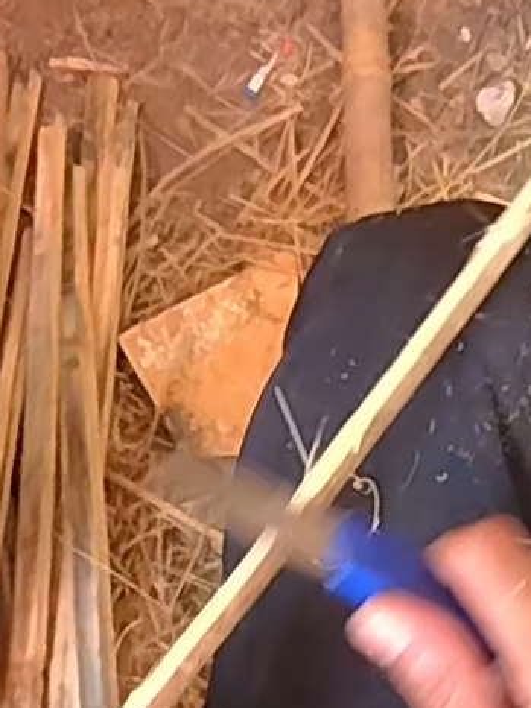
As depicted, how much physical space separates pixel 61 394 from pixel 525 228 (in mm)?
492

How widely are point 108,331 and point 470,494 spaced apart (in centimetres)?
49.3

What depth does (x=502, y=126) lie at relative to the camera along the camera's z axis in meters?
0.835

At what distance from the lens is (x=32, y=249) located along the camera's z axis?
0.784 metres

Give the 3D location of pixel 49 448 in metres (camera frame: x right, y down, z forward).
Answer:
(-0.160, 0.072, 0.718)

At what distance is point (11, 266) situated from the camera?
0.787 metres

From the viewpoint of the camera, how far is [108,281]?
787mm

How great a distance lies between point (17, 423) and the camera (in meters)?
0.726

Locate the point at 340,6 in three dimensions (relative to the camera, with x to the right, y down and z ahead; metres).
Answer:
(0.065, -0.299, 0.866)

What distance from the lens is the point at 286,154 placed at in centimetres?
83.4

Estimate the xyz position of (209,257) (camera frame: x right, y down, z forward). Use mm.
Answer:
(-46, -78, 807)

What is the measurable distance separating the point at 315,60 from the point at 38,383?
374 mm

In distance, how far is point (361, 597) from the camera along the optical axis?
0.251 meters

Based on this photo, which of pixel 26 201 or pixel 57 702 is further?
pixel 26 201

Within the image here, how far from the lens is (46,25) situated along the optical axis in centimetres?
89.5

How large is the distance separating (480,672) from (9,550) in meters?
0.505

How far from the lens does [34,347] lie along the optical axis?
747 mm

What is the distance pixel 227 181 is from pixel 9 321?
0.216 metres

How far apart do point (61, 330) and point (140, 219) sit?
0.405ft

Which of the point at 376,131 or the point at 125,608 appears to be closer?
the point at 125,608

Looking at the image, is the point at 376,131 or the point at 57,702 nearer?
the point at 57,702
